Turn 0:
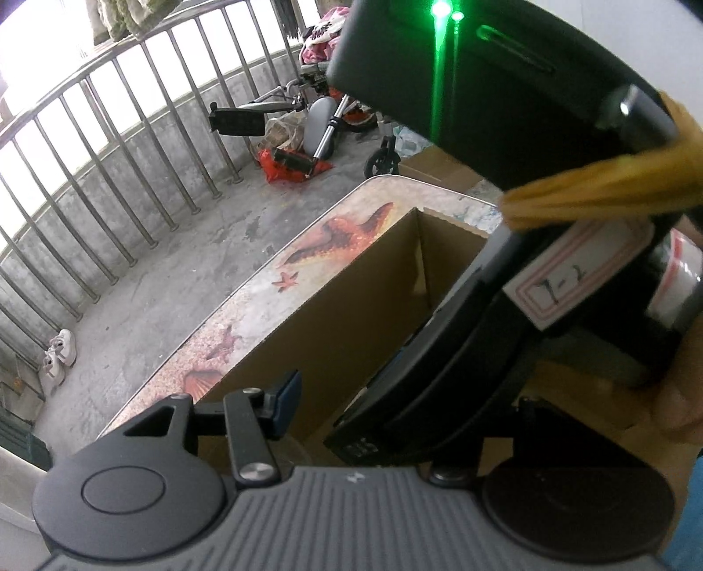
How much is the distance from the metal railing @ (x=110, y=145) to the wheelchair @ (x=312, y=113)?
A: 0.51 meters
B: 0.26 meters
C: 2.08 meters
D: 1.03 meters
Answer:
D: 1.03 meters
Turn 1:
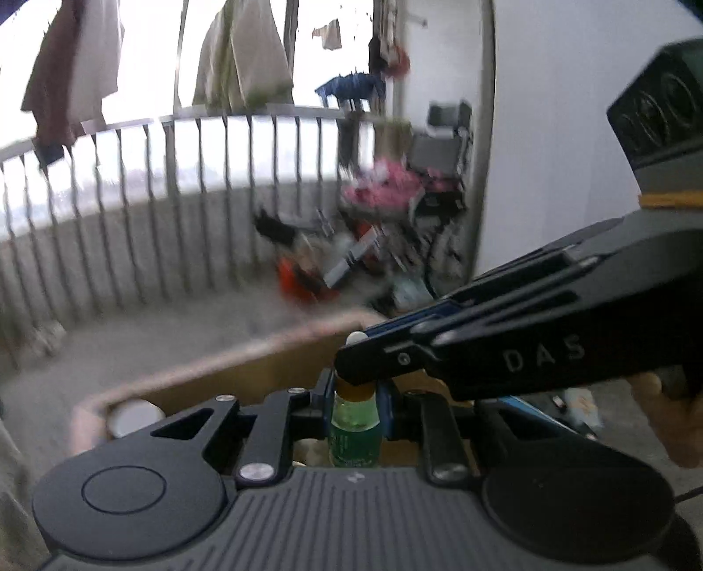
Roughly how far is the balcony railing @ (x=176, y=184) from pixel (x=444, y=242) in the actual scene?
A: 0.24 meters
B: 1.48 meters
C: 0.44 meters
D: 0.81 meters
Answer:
B: 1.48 meters
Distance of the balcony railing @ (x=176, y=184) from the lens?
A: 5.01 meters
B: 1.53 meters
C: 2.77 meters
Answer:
B: 1.53 meters
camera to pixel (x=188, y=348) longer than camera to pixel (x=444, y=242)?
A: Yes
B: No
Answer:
B: No
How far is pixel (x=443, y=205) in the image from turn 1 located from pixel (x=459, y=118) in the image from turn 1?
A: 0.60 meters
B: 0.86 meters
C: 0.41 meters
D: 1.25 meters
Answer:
A: 0.60 meters
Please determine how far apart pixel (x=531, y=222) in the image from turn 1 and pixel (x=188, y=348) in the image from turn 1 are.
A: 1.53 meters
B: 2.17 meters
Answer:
A: 1.53 meters
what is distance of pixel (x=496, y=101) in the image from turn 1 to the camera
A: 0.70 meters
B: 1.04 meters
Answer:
B: 1.04 meters
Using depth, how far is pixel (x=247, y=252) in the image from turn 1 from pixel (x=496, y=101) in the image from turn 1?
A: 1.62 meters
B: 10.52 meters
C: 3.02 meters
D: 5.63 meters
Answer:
A: 1.62 meters
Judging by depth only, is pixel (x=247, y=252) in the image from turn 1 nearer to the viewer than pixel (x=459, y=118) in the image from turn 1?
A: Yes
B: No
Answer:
B: No
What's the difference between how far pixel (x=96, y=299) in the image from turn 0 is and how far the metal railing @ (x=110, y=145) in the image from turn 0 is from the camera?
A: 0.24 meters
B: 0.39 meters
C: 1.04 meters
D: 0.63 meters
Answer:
A: 0.24 meters
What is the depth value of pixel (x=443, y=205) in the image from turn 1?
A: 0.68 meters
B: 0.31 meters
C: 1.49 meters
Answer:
C: 1.49 meters
